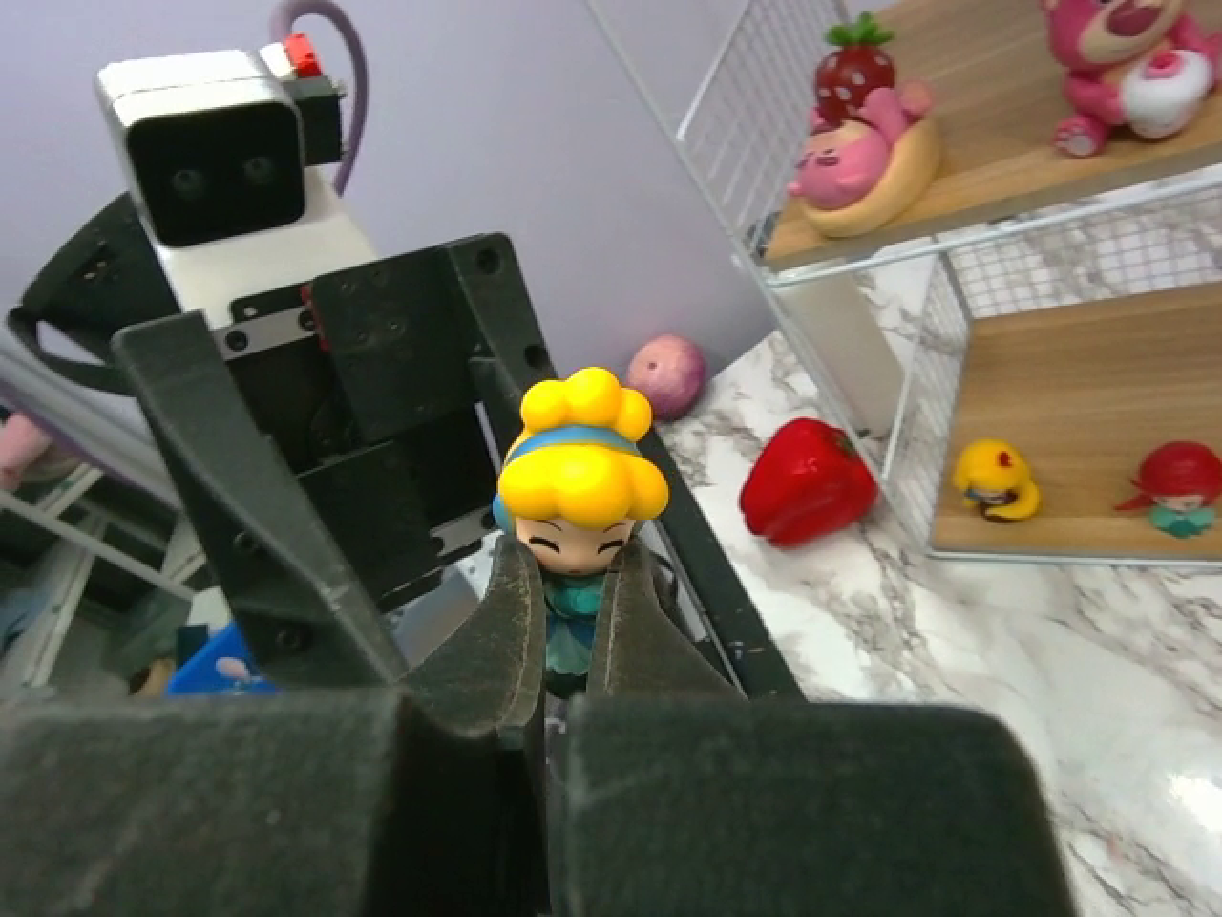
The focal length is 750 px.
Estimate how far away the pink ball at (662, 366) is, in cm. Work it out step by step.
Real size ≈ 6.8 cm
Endpoints: (645, 346), (694, 402)
Size in the image = √((694 − 645)² + (402 − 346)²) = 74 px
Depth = focal length × real size ÷ size in the image = 750 × 6.8 ÷ 74 = 68.9 cm
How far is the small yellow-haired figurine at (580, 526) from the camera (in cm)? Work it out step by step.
Real size ≈ 2.4 cm
Endpoints: (495, 499), (626, 542)
Size in the image = √((626 − 495)² + (542 − 499)²) = 138 px
Depth = focal length × real size ÷ size in the image = 750 × 2.4 ÷ 138 = 13.0 cm
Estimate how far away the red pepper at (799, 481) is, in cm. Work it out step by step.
Real size ≈ 7.7 cm
Endpoints: (776, 434), (826, 534)
Size in the image = √((826 − 776)² + (534 − 434)²) = 112 px
Depth = focal length × real size ÷ size in the image = 750 × 7.7 ÷ 112 = 51.6 cm
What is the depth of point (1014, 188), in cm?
25.9
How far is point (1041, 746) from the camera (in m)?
0.38
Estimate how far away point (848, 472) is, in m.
0.49
